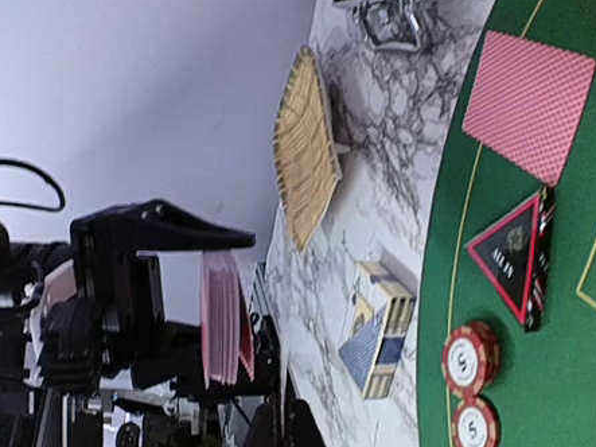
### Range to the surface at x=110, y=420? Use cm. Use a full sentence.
The surface at x=110, y=420 appears at a camera distance of 303.8 centimetres.

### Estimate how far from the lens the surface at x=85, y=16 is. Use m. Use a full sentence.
From the viewpoint of this photo, the surface at x=85, y=16 is 0.533 metres away.

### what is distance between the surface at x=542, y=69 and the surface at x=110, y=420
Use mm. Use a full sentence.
The vector from the surface at x=542, y=69 to the surface at x=110, y=420 has a length of 3558 millimetres.

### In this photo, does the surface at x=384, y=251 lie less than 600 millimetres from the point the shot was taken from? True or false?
true

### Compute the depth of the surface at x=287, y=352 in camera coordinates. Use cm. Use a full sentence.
Measured from the camera, the surface at x=287, y=352 is 60.6 centimetres away.

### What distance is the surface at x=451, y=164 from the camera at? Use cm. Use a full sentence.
In camera coordinates, the surface at x=451, y=164 has a depth of 28.2 centimetres.

